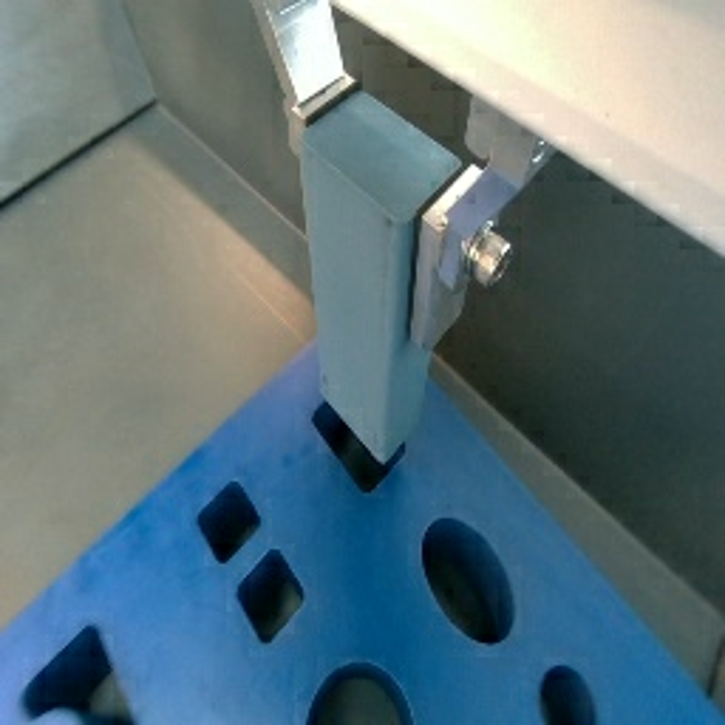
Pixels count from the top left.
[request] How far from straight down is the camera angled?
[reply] Around 33 degrees
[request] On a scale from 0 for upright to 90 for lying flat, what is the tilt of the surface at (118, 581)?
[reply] Around 90 degrees
